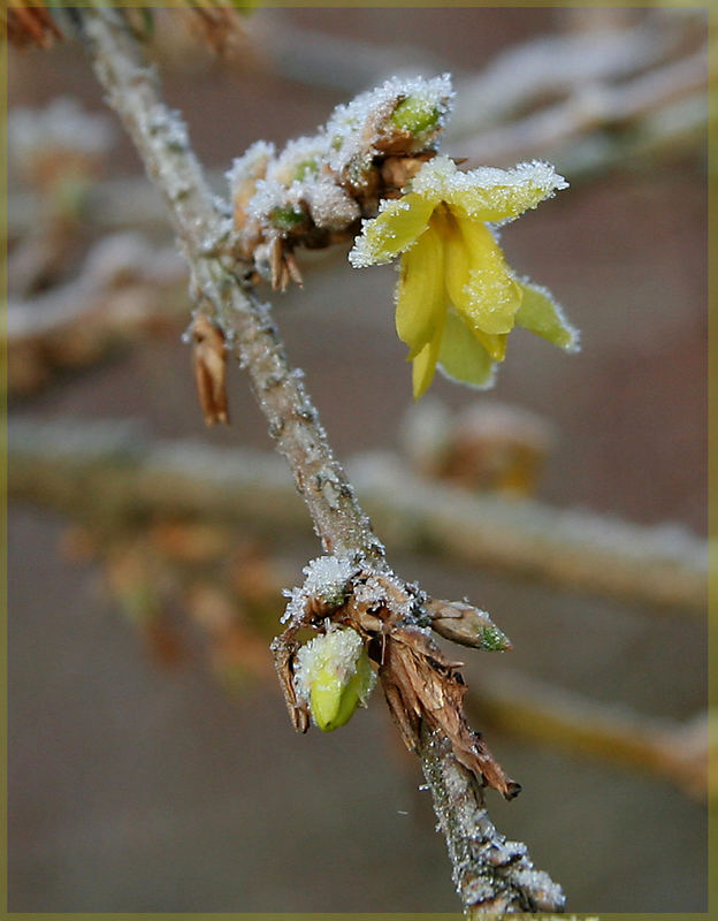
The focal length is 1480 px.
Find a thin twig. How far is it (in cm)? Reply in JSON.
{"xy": [254, 341], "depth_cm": 14.2}
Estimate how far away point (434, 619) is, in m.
0.13
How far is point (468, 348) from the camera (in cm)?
15.2
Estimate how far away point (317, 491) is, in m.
0.13
